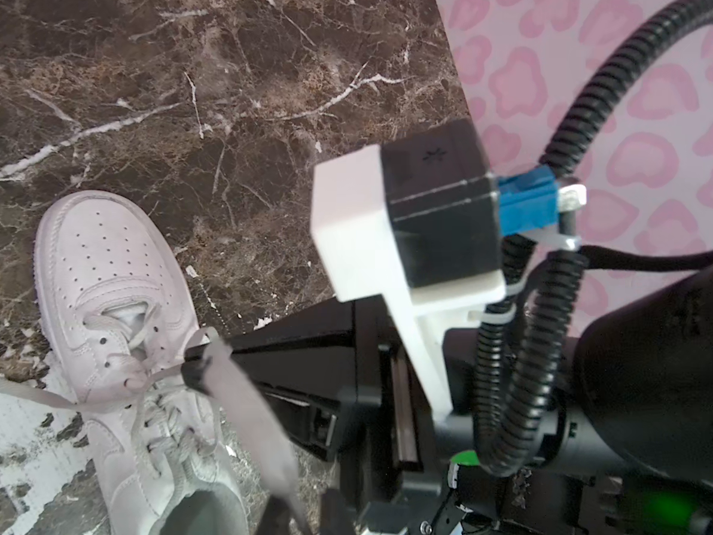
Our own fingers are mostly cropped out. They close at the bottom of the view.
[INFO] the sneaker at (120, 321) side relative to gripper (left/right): left
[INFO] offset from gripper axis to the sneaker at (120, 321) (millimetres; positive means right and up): -108, -43
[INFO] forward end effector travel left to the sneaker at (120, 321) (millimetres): 151
